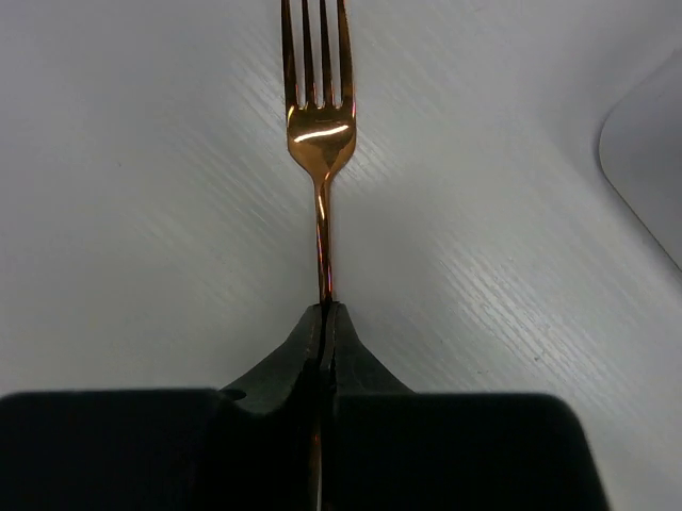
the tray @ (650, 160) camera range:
5.0 inches
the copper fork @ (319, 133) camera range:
5.4 inches
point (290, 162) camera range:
5.7 inches
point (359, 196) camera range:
5.7 inches
